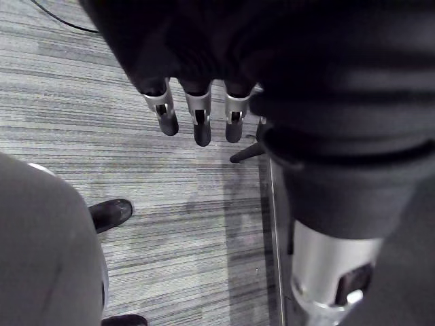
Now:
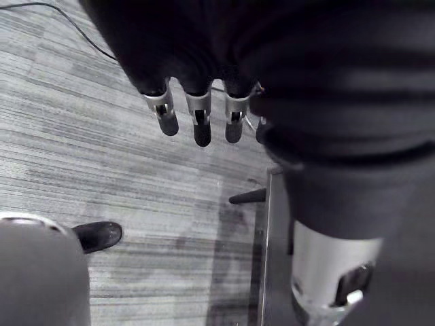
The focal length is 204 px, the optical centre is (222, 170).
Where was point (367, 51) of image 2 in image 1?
on the gripper
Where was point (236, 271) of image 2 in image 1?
[248, 224]
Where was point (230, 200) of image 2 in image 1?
[230, 159]
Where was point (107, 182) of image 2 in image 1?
[104, 161]
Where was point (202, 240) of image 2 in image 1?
[211, 202]
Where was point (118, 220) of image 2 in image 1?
[125, 196]
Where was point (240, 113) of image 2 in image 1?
on the gripper
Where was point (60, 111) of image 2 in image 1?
[38, 97]
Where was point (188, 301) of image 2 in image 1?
[208, 257]
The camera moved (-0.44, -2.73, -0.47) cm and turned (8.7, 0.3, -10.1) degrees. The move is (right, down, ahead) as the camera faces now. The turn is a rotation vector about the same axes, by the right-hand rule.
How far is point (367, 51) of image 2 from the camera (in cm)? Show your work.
Match in image 1: it moves with the camera, so can't triangulate
Depth: about 4.2 cm
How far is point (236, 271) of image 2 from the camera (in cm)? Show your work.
Match in image 1: (248, 224)
Lens distortion: small
Corrected for the turn = (248, 224) rotated by (-8.7, -0.3, 10.1) degrees = (235, 263)
Parallax in y = 263 - 271 = -8 px, too small to triangulate
Depth: about 65.7 cm
